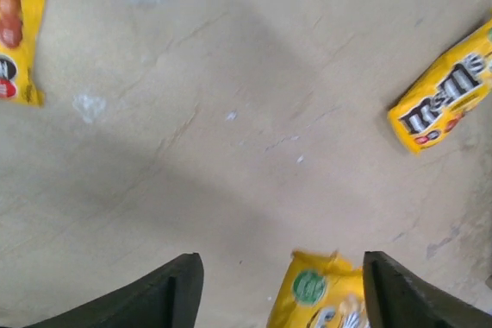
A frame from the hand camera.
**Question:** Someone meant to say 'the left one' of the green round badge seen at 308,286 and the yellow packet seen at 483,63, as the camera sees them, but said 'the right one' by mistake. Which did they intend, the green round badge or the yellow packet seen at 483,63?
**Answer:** the green round badge

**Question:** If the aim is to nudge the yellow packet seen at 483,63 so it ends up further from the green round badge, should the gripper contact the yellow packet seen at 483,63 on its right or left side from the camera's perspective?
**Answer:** left

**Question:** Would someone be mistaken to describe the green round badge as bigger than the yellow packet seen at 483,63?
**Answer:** yes

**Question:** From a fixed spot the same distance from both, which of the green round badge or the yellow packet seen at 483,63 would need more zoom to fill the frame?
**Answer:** the green round badge

